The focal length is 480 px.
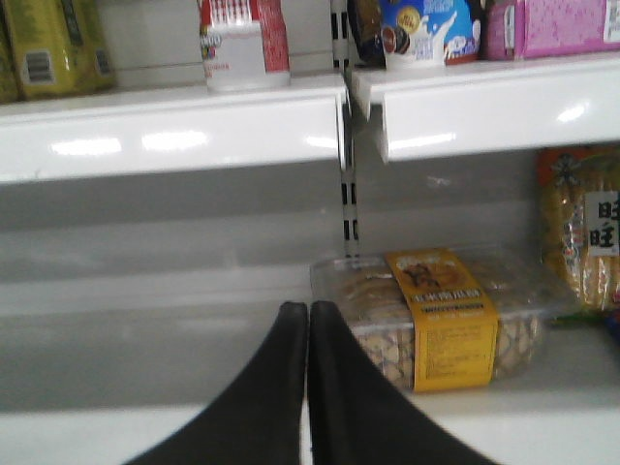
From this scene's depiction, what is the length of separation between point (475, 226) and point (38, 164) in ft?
1.654

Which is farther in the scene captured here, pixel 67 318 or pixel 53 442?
pixel 67 318

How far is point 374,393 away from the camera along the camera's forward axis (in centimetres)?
7.7

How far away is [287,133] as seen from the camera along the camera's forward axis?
23.7 centimetres

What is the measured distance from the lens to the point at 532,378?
1.537 feet

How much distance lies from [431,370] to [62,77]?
442mm

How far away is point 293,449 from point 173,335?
0.581 meters

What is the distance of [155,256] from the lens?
64.7 centimetres

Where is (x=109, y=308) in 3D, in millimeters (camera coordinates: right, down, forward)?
(-279, 128, 673)

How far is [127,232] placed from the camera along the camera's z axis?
25.12 inches

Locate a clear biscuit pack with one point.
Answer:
(426, 321)

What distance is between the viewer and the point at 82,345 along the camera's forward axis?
1.990ft

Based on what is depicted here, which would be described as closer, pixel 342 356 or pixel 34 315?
pixel 342 356

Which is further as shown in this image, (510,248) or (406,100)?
(510,248)

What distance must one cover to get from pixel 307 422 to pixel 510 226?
563mm

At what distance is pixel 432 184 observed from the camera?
0.595m

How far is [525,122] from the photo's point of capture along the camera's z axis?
208 mm

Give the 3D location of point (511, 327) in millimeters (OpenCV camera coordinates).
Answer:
(178, 98, 425)
